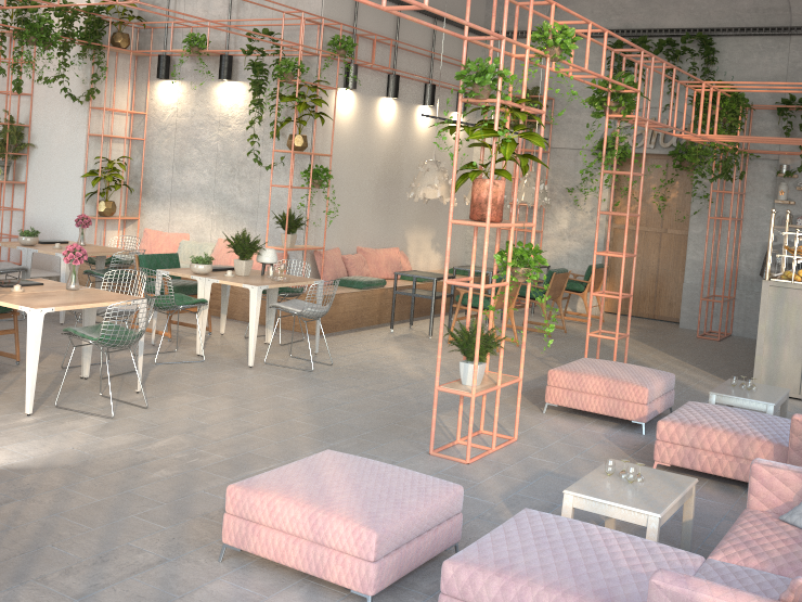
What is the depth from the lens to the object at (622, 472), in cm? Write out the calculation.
Edges: (605, 468), (643, 475)
Real size across the line of sight ≈ 22.2 cm
Apparent size = √((643 - 605)² + (475 - 468)²) = 39 px
Focal length ≈ 960 px
Distance = focal length · real size / apparent size = 960 · 22.2 / 39 = 546.5 cm
